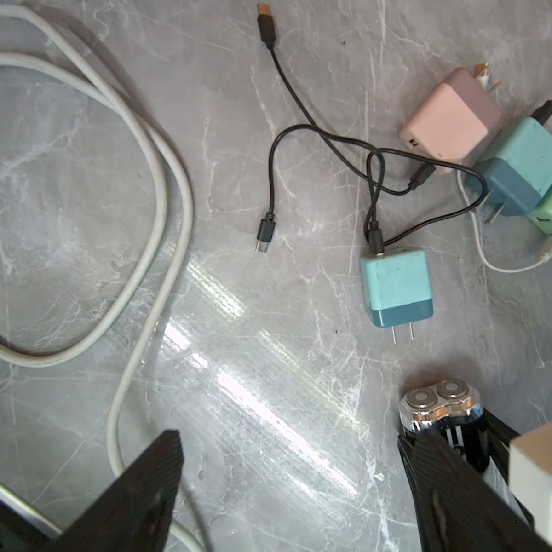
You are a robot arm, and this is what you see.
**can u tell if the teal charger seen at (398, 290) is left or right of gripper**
right

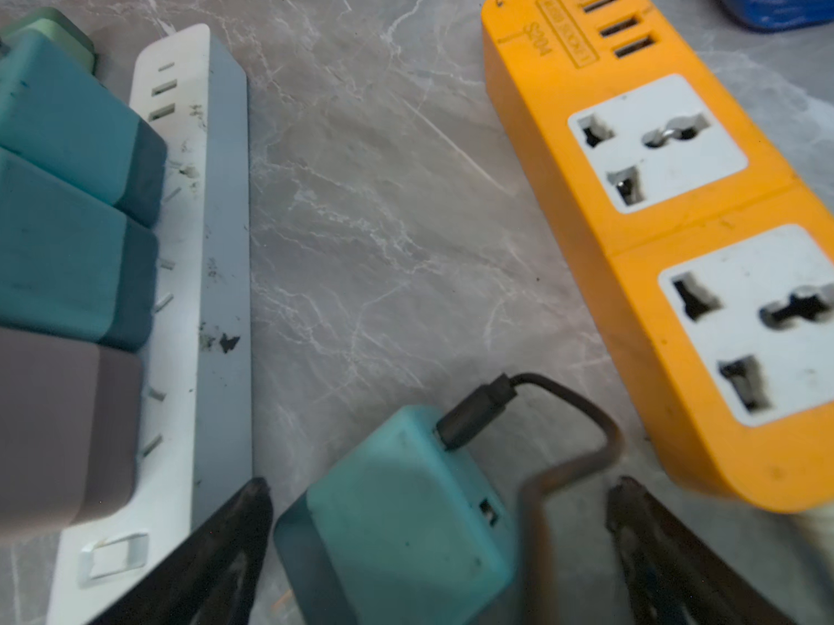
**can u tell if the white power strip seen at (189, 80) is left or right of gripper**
left

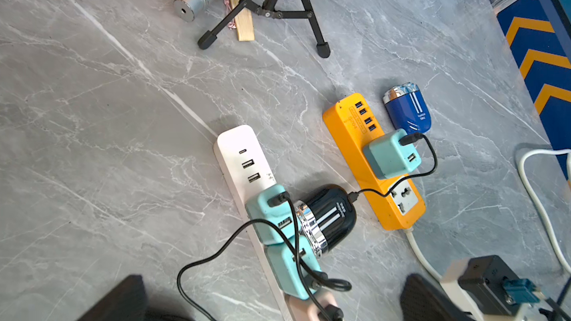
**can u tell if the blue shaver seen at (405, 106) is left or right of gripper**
right

